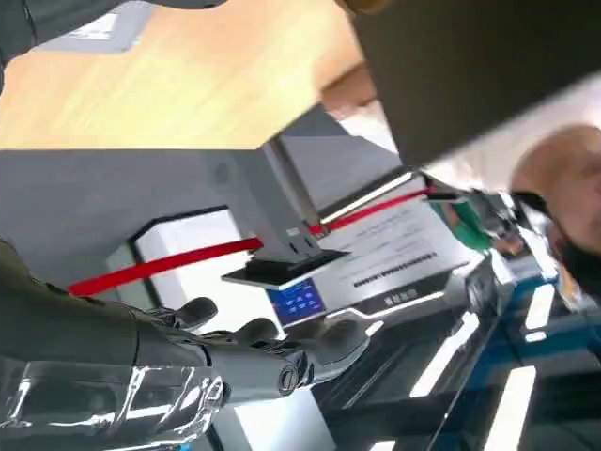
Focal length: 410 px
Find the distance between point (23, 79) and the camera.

36.9 cm

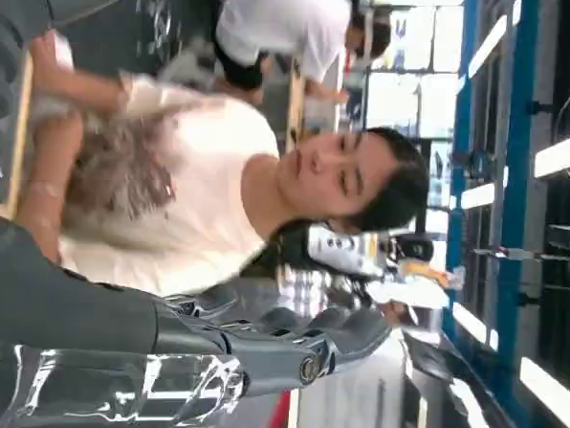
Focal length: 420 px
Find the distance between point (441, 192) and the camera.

443.9 cm

